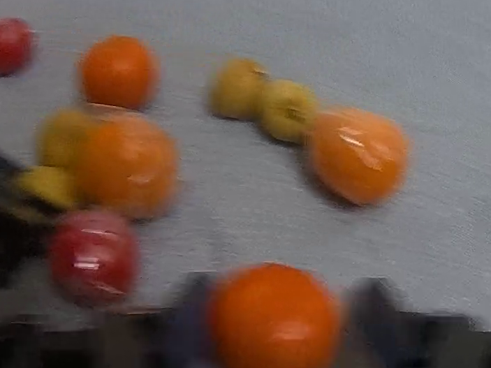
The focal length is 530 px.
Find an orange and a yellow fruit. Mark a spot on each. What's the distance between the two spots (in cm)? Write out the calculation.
Orange: at (273, 317), depth ≈ 13.4 cm
Yellow fruit: at (238, 84), depth ≈ 22.7 cm
Offset in the image plane ≈ 7.8 cm
Depth offset = 22.7 − 13.4 = 9.3 cm
Distance = √(offset in the image plane² + depth offset²) = √(7.8² + 9.3²) = 12.1 cm
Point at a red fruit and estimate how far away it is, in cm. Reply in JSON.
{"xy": [94, 251], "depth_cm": 15.2}
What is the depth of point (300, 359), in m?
0.133
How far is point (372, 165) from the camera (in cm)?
18.9
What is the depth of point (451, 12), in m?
0.327
